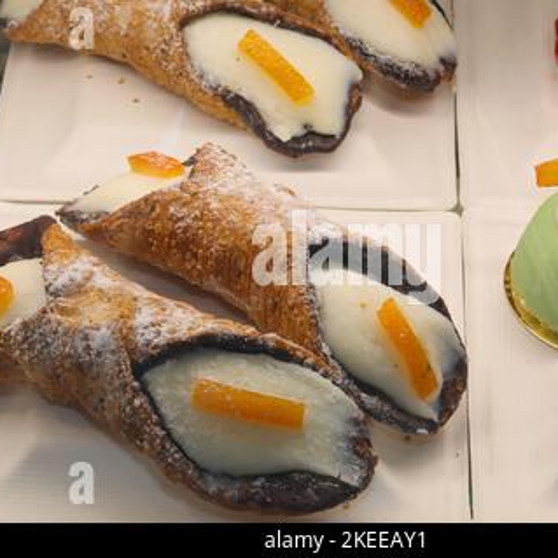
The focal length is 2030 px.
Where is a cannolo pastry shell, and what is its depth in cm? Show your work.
Position in the image: (231, 251)
Opposite edges: (67, 205), (459, 394)
Size in the image = √((459 − 67)² + (394 − 205)²) = 435 px
True size ≈ 13.9 cm
Depth = focal length × true size / size in the image = 2030 × 13.9 / 435 = 64.9 cm
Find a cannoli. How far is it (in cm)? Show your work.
Position in the image: (301, 285)
Opposite edges: (119, 177), (462, 383)
Size in the image = √((462 − 119)² + (383 − 177)²) = 400 px
True size ≈ 12.4 cm
Depth = focal length × true size / size in the image = 2030 × 12.4 / 400 = 62.9 cm
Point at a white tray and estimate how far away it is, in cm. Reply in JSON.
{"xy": [139, 116], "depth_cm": 71.0}
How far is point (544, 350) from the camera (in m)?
0.645
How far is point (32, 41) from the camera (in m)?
0.730
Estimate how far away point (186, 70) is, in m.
0.709
